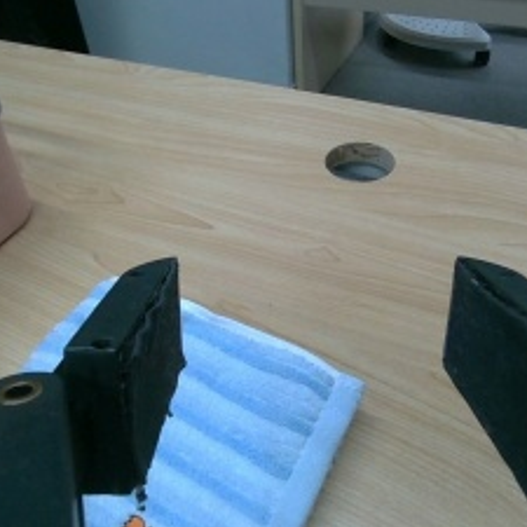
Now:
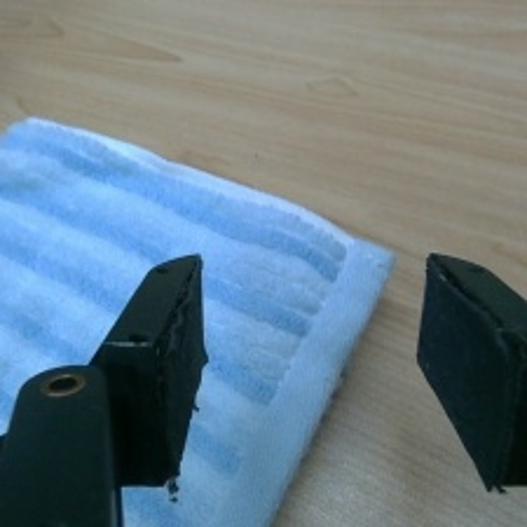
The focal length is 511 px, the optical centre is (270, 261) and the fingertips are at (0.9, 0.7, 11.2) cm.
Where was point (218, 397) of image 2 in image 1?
[254, 476]
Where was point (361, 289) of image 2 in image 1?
[344, 405]
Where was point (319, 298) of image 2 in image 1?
[318, 411]
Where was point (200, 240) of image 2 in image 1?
[238, 369]
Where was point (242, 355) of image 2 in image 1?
[269, 448]
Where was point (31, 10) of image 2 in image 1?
[97, 181]
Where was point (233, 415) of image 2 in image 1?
[264, 487]
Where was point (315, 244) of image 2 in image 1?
[315, 376]
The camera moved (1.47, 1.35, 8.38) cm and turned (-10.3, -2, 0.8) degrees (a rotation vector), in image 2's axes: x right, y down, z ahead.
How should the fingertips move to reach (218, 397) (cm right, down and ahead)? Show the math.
In image 1: (254, 476)
Lens distortion: small
Corrected for the turn = (254, 476) rotated by (10.3, 2, -0.8) degrees = (274, 374)
Shift in x = 274 − 218 = 56 px
Pixels from centre = 274 − 270 = 4 px
Depth = (focal length × move right − pixels from centre × move ahead) ÷ shift = (511 × 1.47 − 4 × 8.38) ÷ 56 = (751.17 − 33.52) ÷ 56 = 717.65 ÷ 56 = 12.8 cm
Right of the camera = (x − centre x) × depth ÷ focal length = (218 − 270) × 12.8 ÷ 511 = -1.3 cm
Down from the camera = (y − centre y) × depth ÷ focal length = (397 − 261) × 12.8 ÷ 511 = 3.4 cm
Offset = (right, down, depth) − fingertips = (-1.3, 3.4, 12.8) − (0.9, 0.7, 11.2) = (-2.2, 2.7, 1.6) cm
Between the fingers? no
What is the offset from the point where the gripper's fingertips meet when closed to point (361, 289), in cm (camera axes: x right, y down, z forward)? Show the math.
In image 1: (344, 405)
Lens distortion: small, but there's too little parallax to triangulate reliably
Estimated depth ≈ 13.1 cm
Right of the camera = (x − centre x) × depth ÷ focal length = (361 − 270) × 13.1 ÷ 511 = 2.3 cm
Down from the camera = (y − centre y) × depth ÷ focal length = (289 − 261) × 13.1 ÷ 511 = 0.7 cm
Offset = (right, down, depth) − fingertips = (2.3, 0.7, 13.1) − (0.9, 0.7, 11.2) = (1.4, 0.0, 1.9) cm
Between the fingers? no
